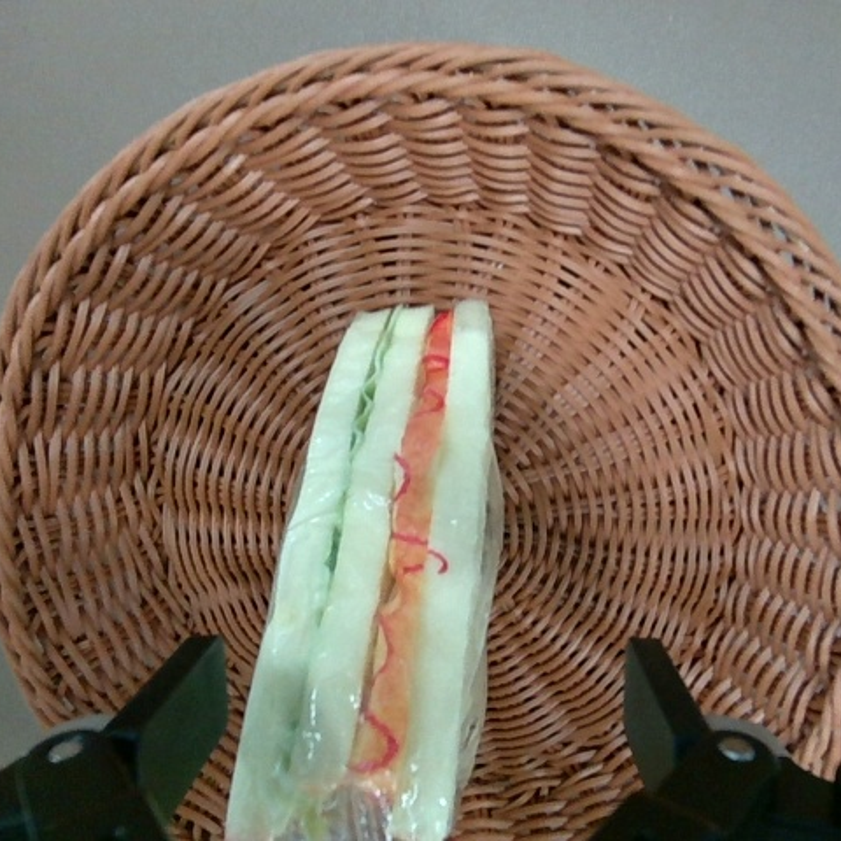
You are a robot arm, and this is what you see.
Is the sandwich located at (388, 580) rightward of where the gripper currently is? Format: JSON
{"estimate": false}
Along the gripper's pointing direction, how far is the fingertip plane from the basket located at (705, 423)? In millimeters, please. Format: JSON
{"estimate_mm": 81}
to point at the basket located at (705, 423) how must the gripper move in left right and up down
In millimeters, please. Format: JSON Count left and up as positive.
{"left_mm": -91, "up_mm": 42}
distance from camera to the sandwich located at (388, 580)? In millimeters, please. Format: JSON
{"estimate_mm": 166}
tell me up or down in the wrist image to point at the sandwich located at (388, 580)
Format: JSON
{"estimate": "up"}
